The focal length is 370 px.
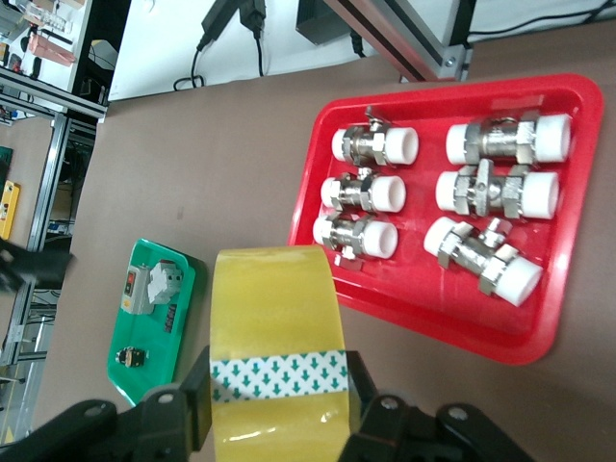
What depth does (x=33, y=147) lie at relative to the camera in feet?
6.197

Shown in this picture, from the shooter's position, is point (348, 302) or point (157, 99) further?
point (157, 99)

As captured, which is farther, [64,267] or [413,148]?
[64,267]

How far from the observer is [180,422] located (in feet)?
0.346

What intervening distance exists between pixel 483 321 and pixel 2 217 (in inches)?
94.09

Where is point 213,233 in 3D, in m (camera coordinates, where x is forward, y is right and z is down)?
(0.704, -0.184, 0.002)

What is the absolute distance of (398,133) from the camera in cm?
41.7

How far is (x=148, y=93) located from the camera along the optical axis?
1.014 meters

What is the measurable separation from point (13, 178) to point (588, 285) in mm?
2629

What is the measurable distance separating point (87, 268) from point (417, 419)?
1.245 m

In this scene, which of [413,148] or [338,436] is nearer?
[338,436]

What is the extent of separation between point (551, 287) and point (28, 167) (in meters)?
2.310

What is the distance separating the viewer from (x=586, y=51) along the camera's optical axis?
34.5cm

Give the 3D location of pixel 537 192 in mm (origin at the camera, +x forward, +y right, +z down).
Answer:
(316, 194, -35)

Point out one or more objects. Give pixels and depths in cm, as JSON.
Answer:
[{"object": "tape", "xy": [277, 308], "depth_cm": 14.9}]

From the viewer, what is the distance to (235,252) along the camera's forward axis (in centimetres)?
17.9

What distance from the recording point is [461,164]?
37.6 centimetres

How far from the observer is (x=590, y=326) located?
313mm
